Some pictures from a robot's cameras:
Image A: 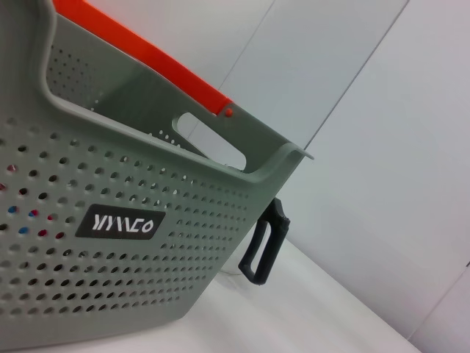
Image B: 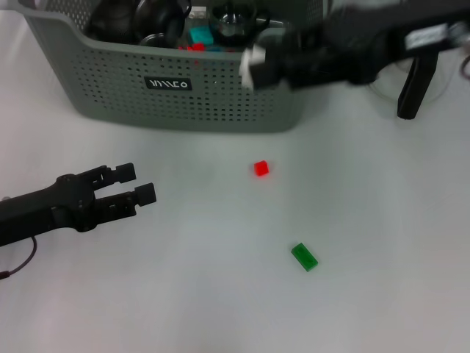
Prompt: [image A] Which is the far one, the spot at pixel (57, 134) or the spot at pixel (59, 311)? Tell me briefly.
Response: The spot at pixel (59, 311).

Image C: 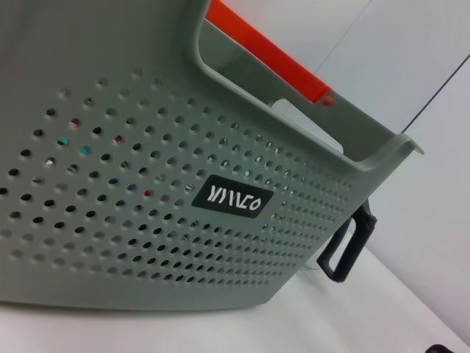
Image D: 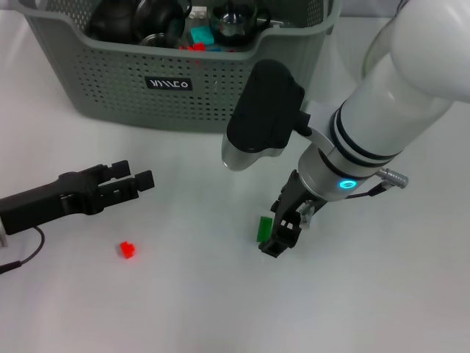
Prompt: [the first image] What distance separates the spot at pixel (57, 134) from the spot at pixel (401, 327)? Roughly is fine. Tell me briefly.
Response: My estimate is 837mm.

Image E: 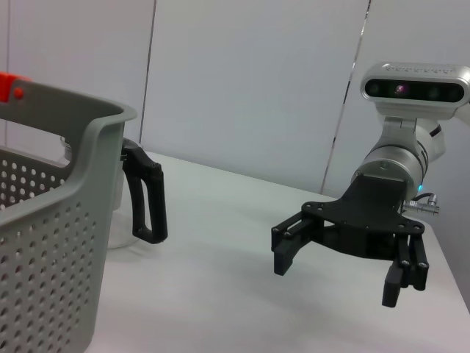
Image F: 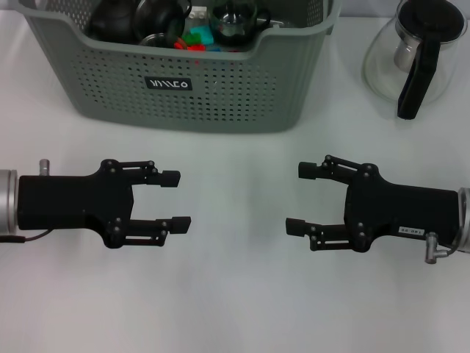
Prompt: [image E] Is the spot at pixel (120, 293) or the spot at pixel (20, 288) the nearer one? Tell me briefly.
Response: It looks like the spot at pixel (20, 288) is nearer.

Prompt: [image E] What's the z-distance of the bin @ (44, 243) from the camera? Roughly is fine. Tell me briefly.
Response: Around 252mm.

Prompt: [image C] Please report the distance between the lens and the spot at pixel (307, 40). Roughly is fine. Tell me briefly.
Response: Around 582mm.

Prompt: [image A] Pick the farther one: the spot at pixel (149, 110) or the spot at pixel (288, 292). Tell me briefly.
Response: The spot at pixel (288, 292), by depth.

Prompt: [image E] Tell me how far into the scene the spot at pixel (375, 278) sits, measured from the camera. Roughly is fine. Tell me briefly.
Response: Roughly 567mm.

